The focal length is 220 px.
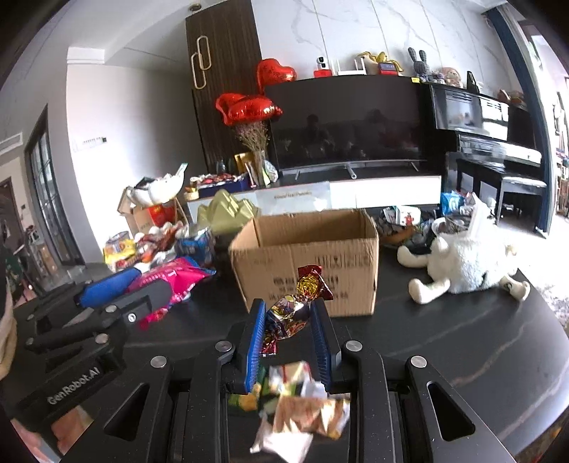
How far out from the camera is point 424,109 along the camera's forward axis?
3.989 feet

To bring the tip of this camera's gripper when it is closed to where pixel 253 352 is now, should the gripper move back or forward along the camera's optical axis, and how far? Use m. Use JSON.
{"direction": "back", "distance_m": 0.052}

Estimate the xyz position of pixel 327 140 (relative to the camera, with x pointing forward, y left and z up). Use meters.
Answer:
(1.522, -0.301, 0.794)

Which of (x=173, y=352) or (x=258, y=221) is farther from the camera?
(x=258, y=221)

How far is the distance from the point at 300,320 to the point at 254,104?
1494 millimetres

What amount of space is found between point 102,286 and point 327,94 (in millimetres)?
1716

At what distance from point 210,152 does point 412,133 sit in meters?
1.72

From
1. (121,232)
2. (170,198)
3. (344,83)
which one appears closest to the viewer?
(170,198)

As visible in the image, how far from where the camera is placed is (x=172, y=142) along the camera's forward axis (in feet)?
8.88

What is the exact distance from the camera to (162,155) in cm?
253.1

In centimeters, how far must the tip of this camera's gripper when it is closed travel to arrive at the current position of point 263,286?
23.6

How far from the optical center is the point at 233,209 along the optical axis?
23.20 inches

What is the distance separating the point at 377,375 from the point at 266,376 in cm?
28.1

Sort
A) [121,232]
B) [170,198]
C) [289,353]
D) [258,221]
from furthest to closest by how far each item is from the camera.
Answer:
1. [121,232]
2. [170,198]
3. [258,221]
4. [289,353]

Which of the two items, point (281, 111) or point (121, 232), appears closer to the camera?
point (281, 111)

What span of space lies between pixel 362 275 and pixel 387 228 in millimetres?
261

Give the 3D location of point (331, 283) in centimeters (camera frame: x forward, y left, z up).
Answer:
(33.6, -6.8, -6.0)

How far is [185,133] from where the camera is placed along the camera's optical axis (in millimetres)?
2981

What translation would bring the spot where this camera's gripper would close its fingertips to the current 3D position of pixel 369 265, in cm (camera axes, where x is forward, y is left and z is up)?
(18.0, -12.0, 0.6)

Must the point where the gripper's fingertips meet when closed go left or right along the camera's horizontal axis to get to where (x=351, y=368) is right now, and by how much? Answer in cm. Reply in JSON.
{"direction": "right", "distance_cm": 2.3}

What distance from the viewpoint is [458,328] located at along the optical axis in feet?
0.91

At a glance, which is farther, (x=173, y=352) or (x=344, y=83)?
(x=344, y=83)

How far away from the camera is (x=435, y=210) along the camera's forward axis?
53.20 inches

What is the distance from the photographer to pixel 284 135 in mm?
1542

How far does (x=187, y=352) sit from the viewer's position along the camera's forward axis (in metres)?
0.34

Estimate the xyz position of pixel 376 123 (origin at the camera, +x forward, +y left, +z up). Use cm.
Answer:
(138.5, -67.5, 92.1)

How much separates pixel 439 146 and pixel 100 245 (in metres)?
3.14
